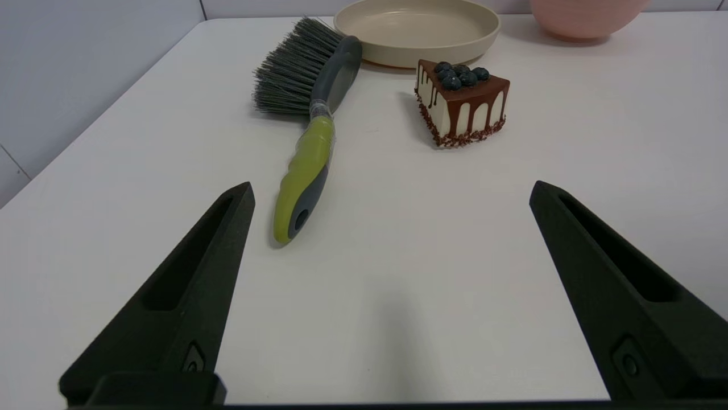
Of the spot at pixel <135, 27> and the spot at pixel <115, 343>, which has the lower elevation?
The spot at pixel <135, 27>
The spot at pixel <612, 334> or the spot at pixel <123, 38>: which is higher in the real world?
The spot at pixel <612, 334>
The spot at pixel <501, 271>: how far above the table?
Approximately 0.0 cm
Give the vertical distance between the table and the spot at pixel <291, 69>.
Approximately 3.9 cm
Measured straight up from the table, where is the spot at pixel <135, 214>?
Approximately 0.0 cm
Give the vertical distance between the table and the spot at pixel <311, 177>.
Approximately 2.5 cm
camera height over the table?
Approximately 17.8 cm
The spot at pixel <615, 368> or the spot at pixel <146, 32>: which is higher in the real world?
The spot at pixel <615, 368>
